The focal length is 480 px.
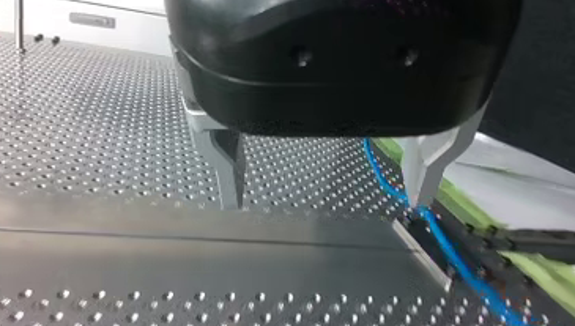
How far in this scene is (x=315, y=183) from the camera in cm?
52.0

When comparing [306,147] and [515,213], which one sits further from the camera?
[306,147]

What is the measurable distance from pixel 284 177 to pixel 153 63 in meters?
0.502

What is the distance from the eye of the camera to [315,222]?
1.428ft

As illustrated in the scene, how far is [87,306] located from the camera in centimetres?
27.8

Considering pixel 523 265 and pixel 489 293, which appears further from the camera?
pixel 523 265

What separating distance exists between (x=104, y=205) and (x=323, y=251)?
0.181 metres

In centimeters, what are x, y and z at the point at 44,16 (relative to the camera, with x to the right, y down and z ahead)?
(-65.5, -39.6, 131.0)

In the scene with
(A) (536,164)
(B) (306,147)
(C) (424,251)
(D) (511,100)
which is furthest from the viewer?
(D) (511,100)

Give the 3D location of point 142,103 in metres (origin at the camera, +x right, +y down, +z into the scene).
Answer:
(-0.200, -0.082, 0.664)

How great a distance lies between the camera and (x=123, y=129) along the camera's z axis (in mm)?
556

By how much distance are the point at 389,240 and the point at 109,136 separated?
12.54 inches

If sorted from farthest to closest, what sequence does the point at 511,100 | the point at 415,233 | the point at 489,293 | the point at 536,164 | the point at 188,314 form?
1. the point at 511,100
2. the point at 536,164
3. the point at 415,233
4. the point at 489,293
5. the point at 188,314

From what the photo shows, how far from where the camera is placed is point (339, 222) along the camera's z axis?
445 millimetres

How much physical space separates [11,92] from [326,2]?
24.92 inches

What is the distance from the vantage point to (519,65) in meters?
0.953

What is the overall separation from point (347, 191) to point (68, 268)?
29.8 centimetres

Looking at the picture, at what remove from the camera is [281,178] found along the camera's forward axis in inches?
20.24

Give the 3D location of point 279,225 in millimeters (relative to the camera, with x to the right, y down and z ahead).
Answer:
(-7, 55, 415)

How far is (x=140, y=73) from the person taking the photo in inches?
32.18

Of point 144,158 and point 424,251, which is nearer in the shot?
point 424,251

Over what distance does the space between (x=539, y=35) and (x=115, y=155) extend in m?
0.816

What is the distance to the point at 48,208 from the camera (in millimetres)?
367
